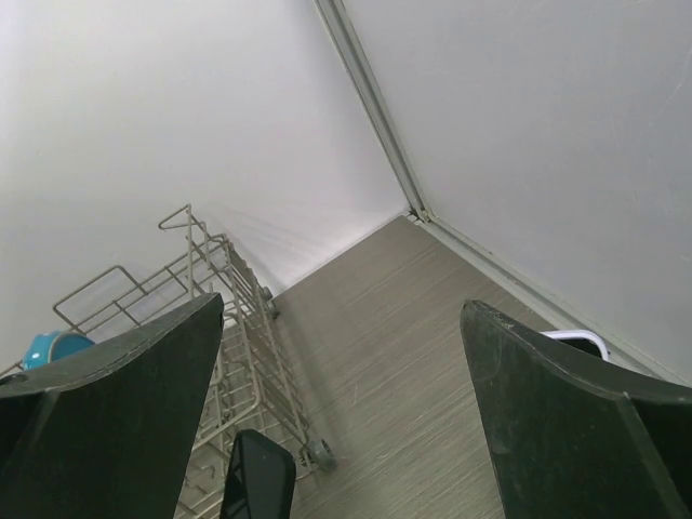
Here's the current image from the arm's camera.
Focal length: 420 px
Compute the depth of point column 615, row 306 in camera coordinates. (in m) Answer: 0.441 m
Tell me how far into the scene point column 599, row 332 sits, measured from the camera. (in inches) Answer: 18.9 in
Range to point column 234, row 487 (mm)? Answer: 346 mm
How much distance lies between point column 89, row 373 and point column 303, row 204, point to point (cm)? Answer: 71.6 cm
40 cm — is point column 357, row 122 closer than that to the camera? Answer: No
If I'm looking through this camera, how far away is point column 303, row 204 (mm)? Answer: 784 mm
